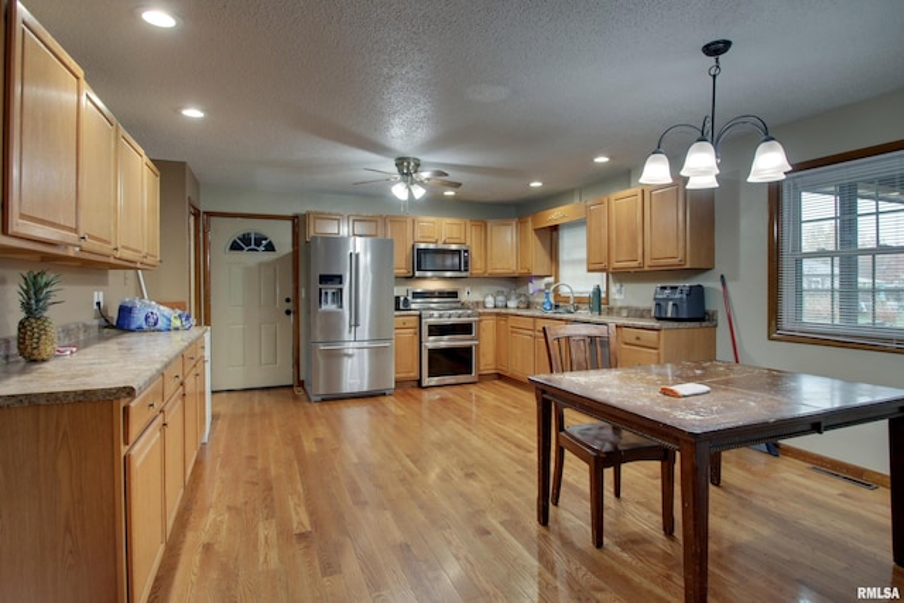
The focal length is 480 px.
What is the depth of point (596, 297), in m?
4.965
